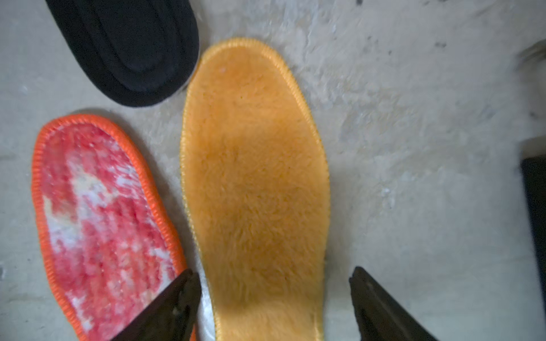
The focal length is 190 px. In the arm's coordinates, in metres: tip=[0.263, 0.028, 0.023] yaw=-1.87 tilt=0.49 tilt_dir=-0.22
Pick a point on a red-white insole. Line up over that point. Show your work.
Red-white insole: at (100, 212)
Going straight down, the gripper lands at: (273, 271)
Gap right in the image ≈ -0.096 m
Gap up in the image ≈ 0.028 m
Image right, in the arm's axes = (cos(yaw), sin(yaw)) = (cos(-1.87), sin(-1.87)) = (-0.295, -0.956)
Image up, in the arm's axes = (-sin(yaw), cos(yaw)) = (0.956, -0.295)
Move = gap right · image right + gap up · image up = -0.096 · (-0.295, -0.956) + 0.028 · (0.956, -0.295) = (0.055, 0.084) m
Goal = tip + move = (0.263, 0.028) + (0.055, 0.084) = (0.318, 0.112) m
Distance to move = √(0.055² + 0.084²) = 0.100 m
Lined up already (within 0.02 m)? 0.100 ≥ 0.02, so no
